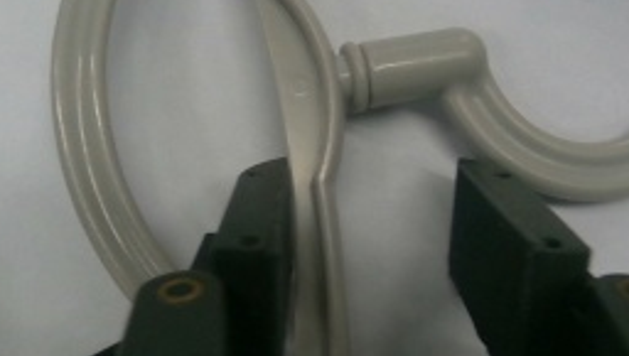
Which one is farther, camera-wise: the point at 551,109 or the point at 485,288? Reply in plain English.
The point at 551,109 is further away.
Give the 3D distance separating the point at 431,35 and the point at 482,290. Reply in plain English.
I'd say 5.2 cm.
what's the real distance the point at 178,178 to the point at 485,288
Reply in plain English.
They're about 6.7 cm apart.
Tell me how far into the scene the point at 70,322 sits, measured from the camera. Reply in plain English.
It's 11.2 cm away.
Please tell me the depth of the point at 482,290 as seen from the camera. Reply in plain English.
Roughly 8.1 cm.
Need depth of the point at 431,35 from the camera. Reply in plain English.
I'd estimate 10.7 cm.
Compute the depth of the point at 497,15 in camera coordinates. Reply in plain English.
The depth is 11.6 cm.
